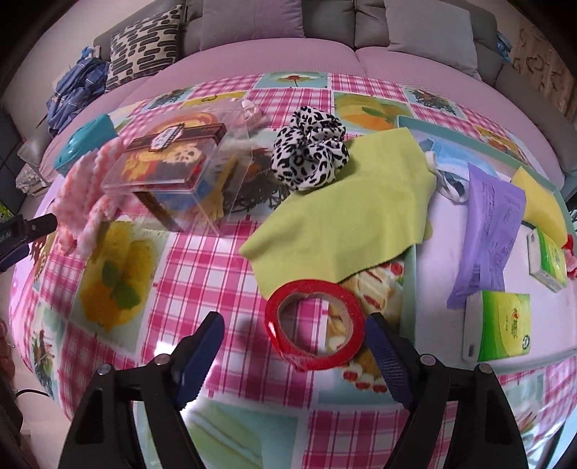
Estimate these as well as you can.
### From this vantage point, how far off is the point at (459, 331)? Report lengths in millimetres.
116 mm.

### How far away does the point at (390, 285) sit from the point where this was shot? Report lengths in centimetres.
Its depth is about 13.8 cm.

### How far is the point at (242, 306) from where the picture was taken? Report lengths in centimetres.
It's 13.8 cm away.

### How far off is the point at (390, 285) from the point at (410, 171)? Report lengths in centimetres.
~8.5 cm

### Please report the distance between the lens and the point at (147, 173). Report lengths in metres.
About 0.117 m from the camera.

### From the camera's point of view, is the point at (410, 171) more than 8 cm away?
yes

